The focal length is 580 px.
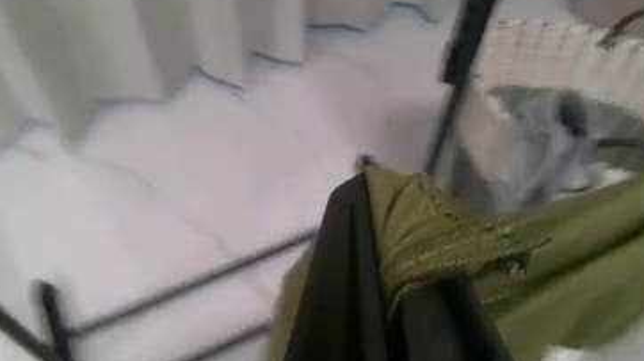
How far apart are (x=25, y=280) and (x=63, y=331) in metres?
0.158

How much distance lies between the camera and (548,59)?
1028 mm

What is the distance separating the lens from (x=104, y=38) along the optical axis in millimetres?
1277

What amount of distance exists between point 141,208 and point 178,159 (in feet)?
0.504

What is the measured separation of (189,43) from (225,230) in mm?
483

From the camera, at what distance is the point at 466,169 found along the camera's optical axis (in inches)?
38.90

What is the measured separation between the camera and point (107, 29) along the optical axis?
1.260 meters

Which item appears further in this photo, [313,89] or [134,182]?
[313,89]

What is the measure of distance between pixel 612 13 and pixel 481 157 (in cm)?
100.7

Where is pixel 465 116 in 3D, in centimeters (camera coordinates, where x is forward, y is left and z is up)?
(93.7, -23.2, 10.3)

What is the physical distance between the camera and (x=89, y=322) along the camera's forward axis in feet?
3.592

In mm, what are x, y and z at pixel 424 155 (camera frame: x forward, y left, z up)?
(1381, -245, 58)

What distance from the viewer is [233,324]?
1.111m

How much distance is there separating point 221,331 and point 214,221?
25.5cm

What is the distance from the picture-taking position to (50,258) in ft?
3.858

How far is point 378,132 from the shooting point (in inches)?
56.08

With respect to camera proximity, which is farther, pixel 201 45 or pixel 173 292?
pixel 201 45

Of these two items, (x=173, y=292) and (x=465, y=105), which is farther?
(x=173, y=292)

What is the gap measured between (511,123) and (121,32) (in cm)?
87.2

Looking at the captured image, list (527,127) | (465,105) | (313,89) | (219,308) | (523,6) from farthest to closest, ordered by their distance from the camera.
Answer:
1. (523,6)
2. (313,89)
3. (219,308)
4. (465,105)
5. (527,127)

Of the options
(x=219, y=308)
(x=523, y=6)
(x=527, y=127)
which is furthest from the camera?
(x=523, y=6)

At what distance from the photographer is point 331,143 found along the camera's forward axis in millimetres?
1397

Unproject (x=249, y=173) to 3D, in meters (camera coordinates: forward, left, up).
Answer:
(1.330, 0.164, 0.015)
